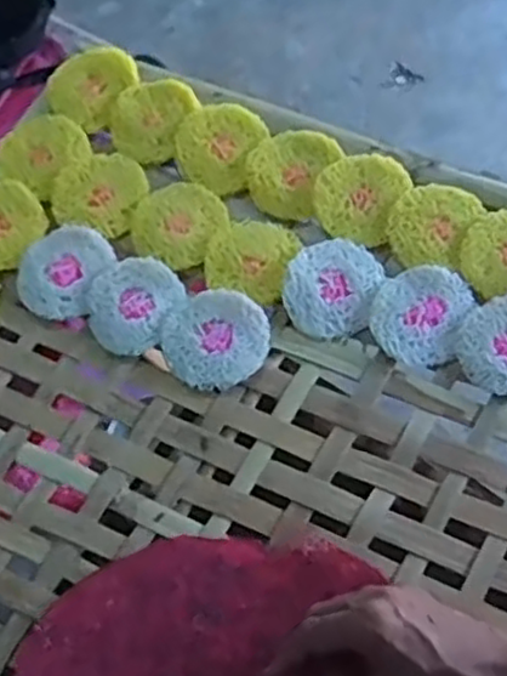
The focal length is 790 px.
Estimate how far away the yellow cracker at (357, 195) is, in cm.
63.5
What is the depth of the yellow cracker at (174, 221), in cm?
64.6
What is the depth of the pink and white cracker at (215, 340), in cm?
60.2
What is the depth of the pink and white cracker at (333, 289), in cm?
61.1
